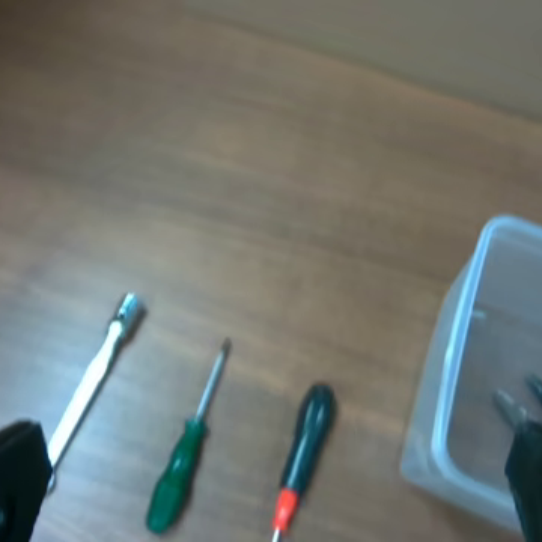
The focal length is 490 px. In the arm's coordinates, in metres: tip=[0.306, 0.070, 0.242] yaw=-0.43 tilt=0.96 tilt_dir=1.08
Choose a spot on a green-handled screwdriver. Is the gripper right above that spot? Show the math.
Green-handled screwdriver: at (172, 490)
Where the gripper would land: (245, 512)
Error right in the image ≈ -0.047 m
Error up in the image ≈ 0.012 m
Image right, in the arm's axes = (cos(yaw), sin(yaw)) = (cos(-0.43), sin(-0.43)) = (0.909, -0.417)
Image up, in the arm's axes = (-sin(yaw), cos(yaw)) = (0.417, 0.909)
Move = error right · image right + error up · image up = -0.047 · (0.909, -0.417) + 0.012 · (0.417, 0.909) = (-0.038, 0.031) m
Goal = tip + move = (0.306, 0.070) + (-0.038, 0.031) = (0.268, 0.101) m
Length of the move = √((-0.038)² + 0.031²) = 0.049 m
Lined up (within 0.02 m)? 0.049 ≥ 0.02, so no
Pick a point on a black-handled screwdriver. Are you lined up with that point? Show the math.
Black-handled screwdriver: at (316, 413)
Where the gripper would land: (245, 512)
Error right in the image ≈ 0.046 m
Error up in the image ≈ 0.062 m
Image right, in the arm's axes = (cos(yaw), sin(yaw)) = (cos(-0.43), sin(-0.43)) = (0.909, -0.417)
Image up, in the arm's axes = (-sin(yaw), cos(yaw)) = (0.417, 0.909)
Move = error right · image right + error up · image up = 0.046 · (0.909, -0.417) + 0.062 · (0.417, 0.909) = (0.068, 0.037) m
Goal = tip + move = (0.306, 0.070) + (0.068, 0.037) = (0.374, 0.107) m
Length of the move = √(0.068² + 0.037²) = 0.077 m
Lined up (within 0.02 m)? 0.077 ≥ 0.02, so no
